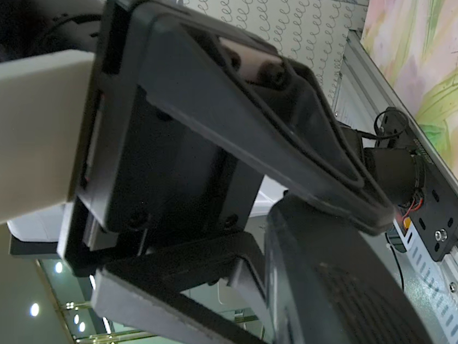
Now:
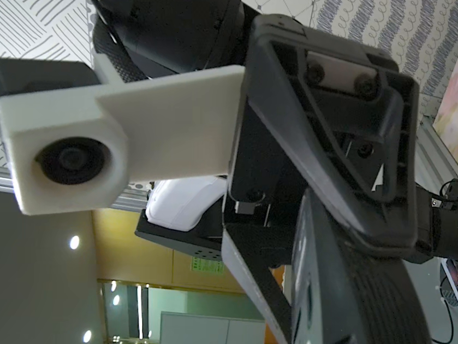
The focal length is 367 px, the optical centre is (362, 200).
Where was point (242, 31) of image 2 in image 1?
moved
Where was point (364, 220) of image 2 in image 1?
moved
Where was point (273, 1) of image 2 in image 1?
out of view
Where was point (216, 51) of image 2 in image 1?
moved
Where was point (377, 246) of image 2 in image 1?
moved
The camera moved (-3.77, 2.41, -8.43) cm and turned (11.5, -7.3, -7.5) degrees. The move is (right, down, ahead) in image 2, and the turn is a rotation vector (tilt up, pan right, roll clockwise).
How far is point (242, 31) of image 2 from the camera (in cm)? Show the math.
Same point in image 1: it moved, so can't triangulate
Depth ~ 20.9 cm
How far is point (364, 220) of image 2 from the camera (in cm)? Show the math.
Same point in image 1: it moved, so can't triangulate
Depth ~ 10.0 cm
